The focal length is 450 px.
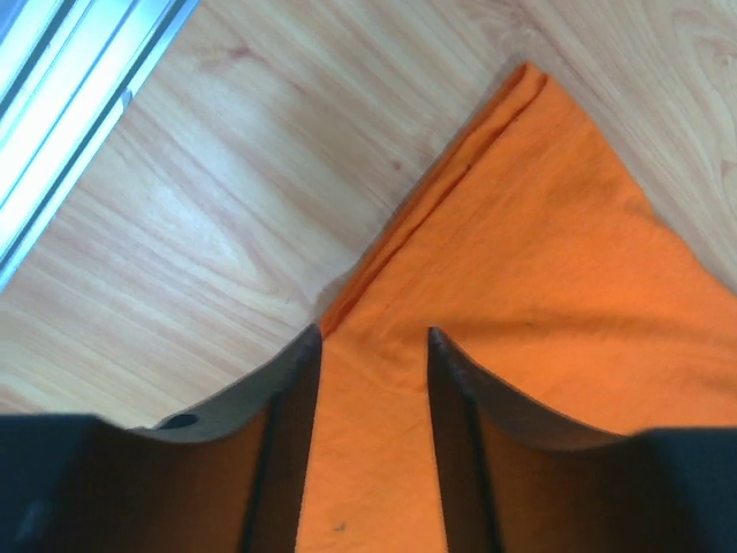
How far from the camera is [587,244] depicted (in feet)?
0.649

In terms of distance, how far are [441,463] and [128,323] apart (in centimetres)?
13.8

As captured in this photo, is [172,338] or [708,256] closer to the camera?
[172,338]

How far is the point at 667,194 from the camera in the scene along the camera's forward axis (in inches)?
7.76

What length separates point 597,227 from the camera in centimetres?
19.5

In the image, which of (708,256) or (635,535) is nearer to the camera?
(635,535)

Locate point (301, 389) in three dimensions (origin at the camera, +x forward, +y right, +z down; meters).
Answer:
(0.106, -0.018, 0.026)

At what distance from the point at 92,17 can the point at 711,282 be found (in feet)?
0.916

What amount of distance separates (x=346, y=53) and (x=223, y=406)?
0.419 ft

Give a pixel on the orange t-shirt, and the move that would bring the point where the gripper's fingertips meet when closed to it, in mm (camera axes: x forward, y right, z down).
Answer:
[553, 265], offset (50, 80, -27)

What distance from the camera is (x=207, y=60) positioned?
15.1cm

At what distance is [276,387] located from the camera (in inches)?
3.69

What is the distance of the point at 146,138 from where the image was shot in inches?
6.18

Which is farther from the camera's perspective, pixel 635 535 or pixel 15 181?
pixel 15 181

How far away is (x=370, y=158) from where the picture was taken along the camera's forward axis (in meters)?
0.171

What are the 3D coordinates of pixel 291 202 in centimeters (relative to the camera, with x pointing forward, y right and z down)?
(17.3, -3.2, -3.0)

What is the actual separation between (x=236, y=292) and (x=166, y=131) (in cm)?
6.5

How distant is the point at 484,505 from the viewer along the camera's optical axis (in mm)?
70
